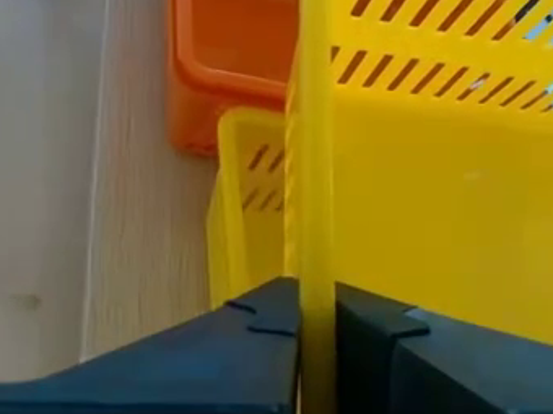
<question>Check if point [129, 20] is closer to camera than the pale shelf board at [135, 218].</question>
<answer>nope</answer>
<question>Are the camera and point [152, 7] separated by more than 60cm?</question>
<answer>nope</answer>
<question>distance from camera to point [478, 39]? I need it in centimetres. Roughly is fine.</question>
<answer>Somewhere near 15cm.</answer>
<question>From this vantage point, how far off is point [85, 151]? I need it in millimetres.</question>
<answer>Around 354mm.</answer>
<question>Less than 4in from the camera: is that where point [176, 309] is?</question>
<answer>nope</answer>
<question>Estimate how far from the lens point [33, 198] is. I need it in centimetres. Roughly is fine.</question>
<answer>I'd say 32cm.</answer>
